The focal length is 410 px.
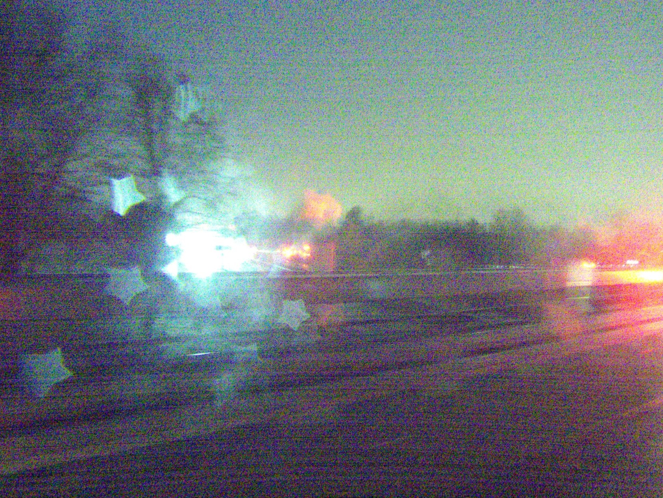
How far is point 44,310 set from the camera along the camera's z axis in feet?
7.05

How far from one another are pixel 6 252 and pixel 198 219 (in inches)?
387

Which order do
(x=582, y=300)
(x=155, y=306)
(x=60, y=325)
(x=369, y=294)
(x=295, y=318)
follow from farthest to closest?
(x=582, y=300) → (x=369, y=294) → (x=295, y=318) → (x=155, y=306) → (x=60, y=325)

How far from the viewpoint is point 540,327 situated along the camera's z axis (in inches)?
165

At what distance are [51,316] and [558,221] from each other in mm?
4328

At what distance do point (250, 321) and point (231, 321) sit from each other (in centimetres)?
12

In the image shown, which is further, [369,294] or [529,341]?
[529,341]

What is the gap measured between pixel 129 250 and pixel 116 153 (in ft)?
13.9

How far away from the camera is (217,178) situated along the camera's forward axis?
759 inches

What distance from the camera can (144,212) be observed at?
20.5 metres

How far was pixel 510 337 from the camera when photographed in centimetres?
387

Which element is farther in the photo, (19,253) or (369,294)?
(19,253)

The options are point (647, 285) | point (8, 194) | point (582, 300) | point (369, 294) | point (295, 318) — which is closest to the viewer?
point (295, 318)

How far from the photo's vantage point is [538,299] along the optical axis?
409 centimetres

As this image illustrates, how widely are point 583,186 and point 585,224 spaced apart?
0.38 meters

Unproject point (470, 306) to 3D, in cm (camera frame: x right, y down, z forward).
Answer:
(123, 49, 353)

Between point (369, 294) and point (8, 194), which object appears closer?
point (369, 294)

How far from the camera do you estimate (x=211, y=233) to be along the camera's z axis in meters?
24.1

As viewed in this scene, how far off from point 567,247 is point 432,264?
68857mm

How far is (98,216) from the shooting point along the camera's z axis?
22.7m

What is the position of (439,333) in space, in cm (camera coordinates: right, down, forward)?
(98, 73, 363)

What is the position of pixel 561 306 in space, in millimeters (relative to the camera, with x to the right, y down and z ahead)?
(2440, 585, 4174)

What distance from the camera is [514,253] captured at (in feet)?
182
